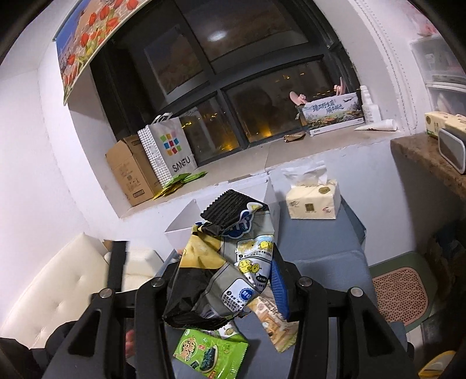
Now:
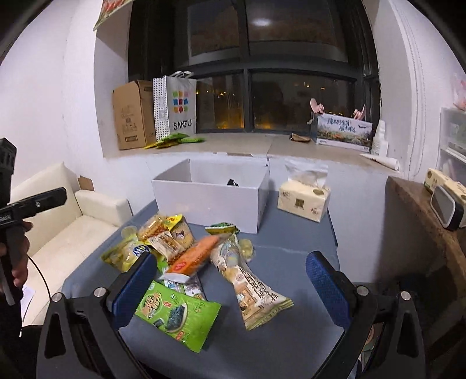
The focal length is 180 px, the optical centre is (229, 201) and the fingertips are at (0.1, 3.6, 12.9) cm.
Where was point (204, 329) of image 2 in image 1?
[234, 366]
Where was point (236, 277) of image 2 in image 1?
[258, 307]
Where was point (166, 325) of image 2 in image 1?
[200, 366]
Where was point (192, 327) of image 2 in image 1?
[222, 367]
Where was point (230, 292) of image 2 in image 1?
[256, 321]
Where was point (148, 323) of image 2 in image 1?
[186, 365]
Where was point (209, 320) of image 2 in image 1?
[238, 358]
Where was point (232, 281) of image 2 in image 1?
[255, 311]
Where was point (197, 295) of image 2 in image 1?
[228, 329]
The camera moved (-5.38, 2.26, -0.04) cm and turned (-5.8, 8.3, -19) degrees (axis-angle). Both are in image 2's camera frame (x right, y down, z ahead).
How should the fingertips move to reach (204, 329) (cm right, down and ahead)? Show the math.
In image 1: (234, 366)
Lens distortion: too large to triangulate
Depth ≈ 19.0 cm
Right of the camera ≈ -3.2 cm
Down from the camera ≈ 16.6 cm
Offset = (right, down, depth) - fingertips = (-3.2, 16.6, 19.0) - (0.1, 3.6, 12.9) = (-3.3, 13.0, 6.1) cm
Between the fingers? no
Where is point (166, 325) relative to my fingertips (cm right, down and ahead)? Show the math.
In image 1: (200, 366)
Lens distortion: too large to triangulate
Depth ≈ 19.6 cm
Right of the camera ≈ -8.8 cm
Down from the camera ≈ 17.2 cm
Offset = (right, down, depth) - fingertips = (-8.8, 17.2, 19.6) - (0.1, 3.6, 12.9) = (-8.9, 13.6, 6.7) cm
Between the fingers? no
